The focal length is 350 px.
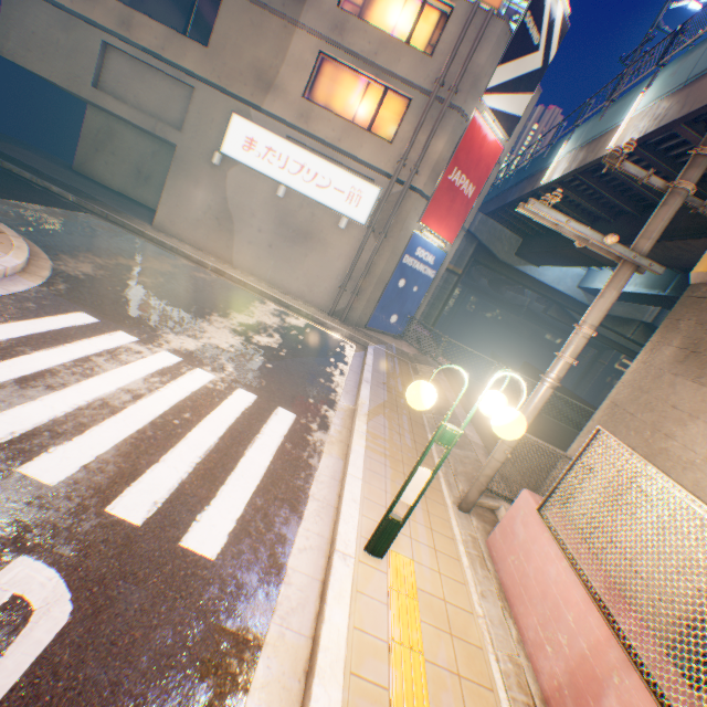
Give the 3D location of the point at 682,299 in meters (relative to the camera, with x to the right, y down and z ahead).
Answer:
(5.19, -0.85, 5.58)

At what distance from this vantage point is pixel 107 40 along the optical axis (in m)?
13.0

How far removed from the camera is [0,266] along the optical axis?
18.9ft

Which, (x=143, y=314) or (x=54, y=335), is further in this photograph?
(x=143, y=314)

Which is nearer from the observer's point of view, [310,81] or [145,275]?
[145,275]

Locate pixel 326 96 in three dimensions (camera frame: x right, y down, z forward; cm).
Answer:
(-103, -975, 1341)

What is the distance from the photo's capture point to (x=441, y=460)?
11.4ft

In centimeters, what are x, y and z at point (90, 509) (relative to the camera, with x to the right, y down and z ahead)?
(-229, 136, 307)

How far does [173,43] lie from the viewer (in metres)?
12.9

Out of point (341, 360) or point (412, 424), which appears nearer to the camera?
point (412, 424)

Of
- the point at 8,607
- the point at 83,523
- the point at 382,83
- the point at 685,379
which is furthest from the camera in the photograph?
the point at 382,83

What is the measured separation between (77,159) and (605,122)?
80.0 feet

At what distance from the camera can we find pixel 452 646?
3229 mm

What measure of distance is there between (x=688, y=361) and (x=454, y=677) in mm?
5080

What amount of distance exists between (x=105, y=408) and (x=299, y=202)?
1167 cm

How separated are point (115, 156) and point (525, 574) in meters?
23.8

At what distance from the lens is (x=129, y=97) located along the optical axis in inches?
538

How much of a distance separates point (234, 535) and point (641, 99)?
53.8 ft

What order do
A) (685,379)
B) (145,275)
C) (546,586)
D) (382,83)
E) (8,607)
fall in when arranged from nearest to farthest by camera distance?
(8,607)
(546,586)
(685,379)
(145,275)
(382,83)

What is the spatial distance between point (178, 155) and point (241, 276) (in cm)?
542

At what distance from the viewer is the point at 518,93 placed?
13.8 meters

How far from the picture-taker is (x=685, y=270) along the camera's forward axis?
59.4ft

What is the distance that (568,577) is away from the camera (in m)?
3.44
